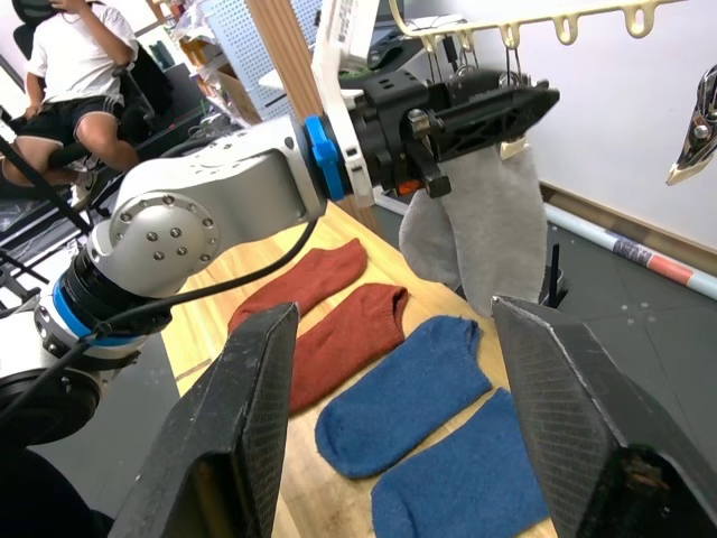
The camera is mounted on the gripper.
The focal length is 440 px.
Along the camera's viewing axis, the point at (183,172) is 232 mm out.
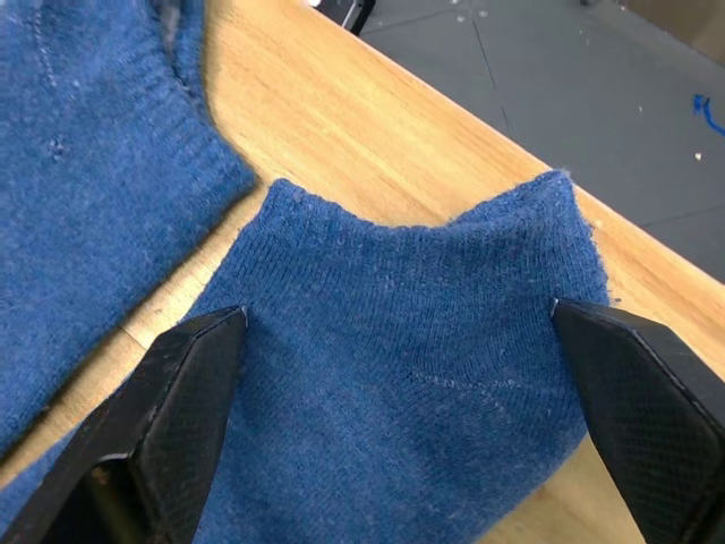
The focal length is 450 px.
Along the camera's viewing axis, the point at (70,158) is 117 mm out.
